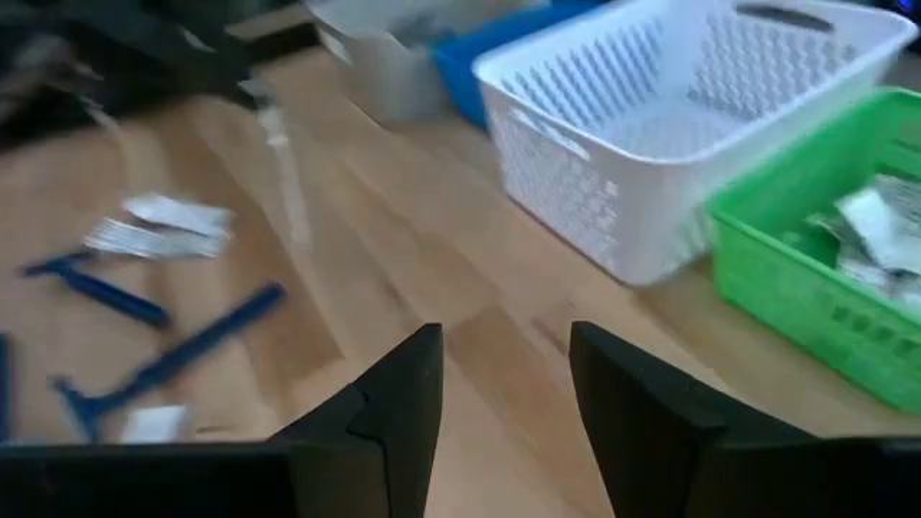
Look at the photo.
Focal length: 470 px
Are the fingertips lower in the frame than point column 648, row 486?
No.

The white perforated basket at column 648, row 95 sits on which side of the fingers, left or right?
Right.

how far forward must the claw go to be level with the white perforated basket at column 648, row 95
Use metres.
0.287 metres.

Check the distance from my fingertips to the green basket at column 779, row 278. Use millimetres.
145 millimetres.

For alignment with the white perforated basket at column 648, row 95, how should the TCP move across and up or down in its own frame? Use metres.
Right 0.128 metres / up 0.048 metres.

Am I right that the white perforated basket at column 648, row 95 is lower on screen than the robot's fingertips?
No.

